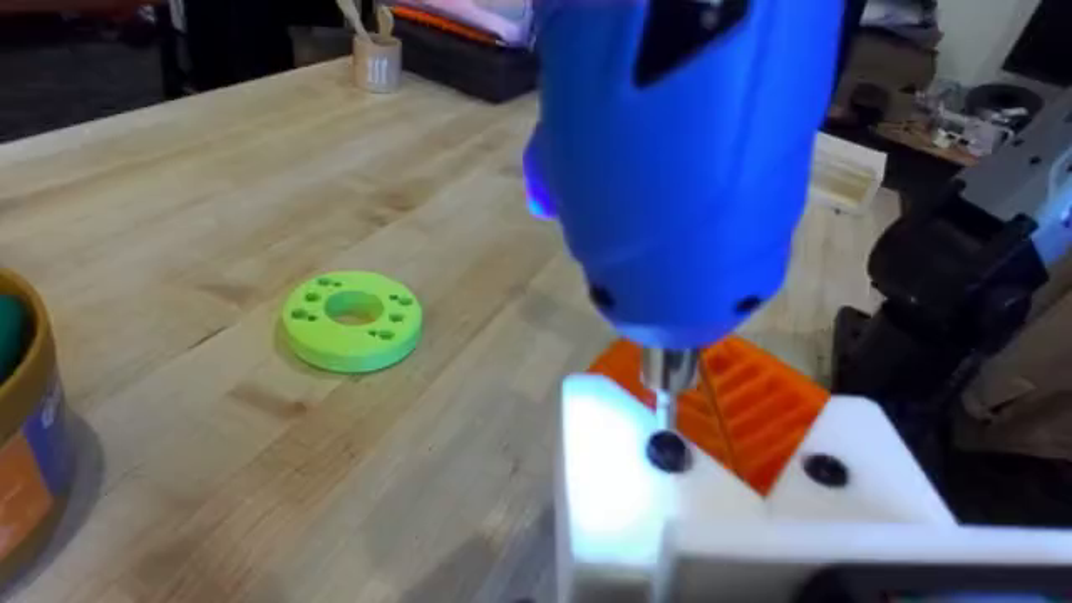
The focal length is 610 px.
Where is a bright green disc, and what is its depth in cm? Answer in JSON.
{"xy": [352, 310], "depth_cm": 43.1}
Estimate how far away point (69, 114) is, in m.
2.26
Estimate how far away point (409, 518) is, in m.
0.32
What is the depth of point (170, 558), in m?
0.28
